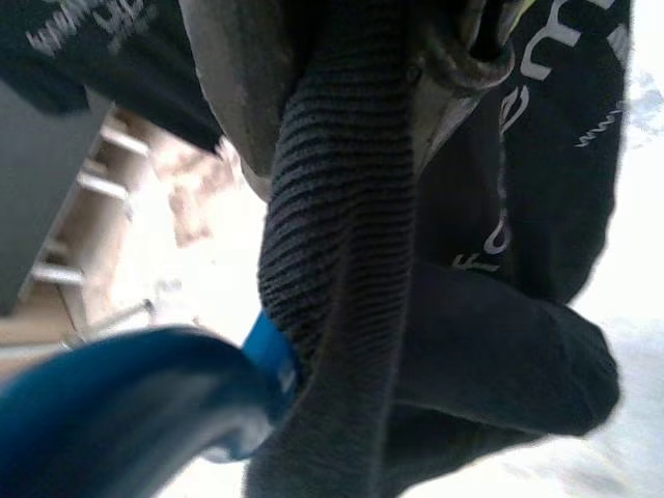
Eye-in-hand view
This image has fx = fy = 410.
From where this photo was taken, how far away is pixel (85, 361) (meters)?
0.049 meters
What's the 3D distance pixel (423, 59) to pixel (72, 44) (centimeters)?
78.6 centimeters
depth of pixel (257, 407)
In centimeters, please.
6.4 centimeters
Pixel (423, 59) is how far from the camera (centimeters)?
5.6 centimeters
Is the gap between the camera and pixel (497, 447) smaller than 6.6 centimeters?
no
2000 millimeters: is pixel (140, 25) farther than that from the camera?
no
